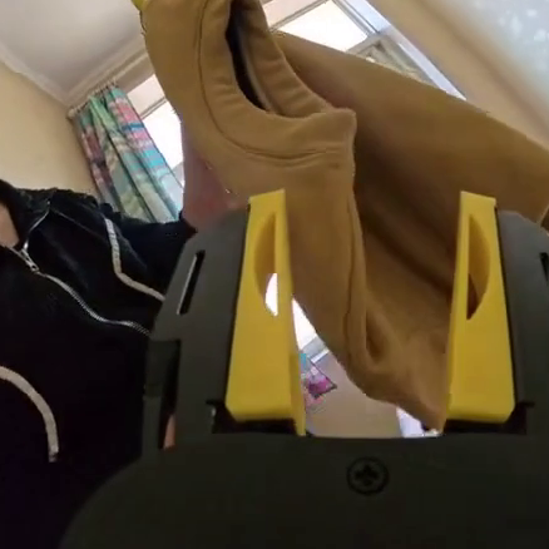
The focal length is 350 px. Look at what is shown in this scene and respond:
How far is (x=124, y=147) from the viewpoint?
175.9 cm

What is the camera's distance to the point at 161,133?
7.027ft

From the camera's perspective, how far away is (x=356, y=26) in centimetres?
188.1

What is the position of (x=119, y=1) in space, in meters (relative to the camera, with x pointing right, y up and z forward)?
(-1.022, 1.483, 1.584)

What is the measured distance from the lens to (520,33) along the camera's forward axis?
3.585 ft

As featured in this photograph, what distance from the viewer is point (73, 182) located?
1.72 meters

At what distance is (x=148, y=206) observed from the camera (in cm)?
172.1

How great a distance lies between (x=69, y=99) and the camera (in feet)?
6.59

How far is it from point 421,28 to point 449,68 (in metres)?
0.32

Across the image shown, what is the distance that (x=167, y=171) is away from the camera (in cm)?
179.4

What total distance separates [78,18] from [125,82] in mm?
508

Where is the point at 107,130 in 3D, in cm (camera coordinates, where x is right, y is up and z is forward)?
(-100.0, 75.6, 182.8)

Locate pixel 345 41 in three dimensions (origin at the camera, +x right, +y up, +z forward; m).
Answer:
(0.397, 1.499, 1.905)

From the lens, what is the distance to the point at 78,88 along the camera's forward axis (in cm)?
199.9
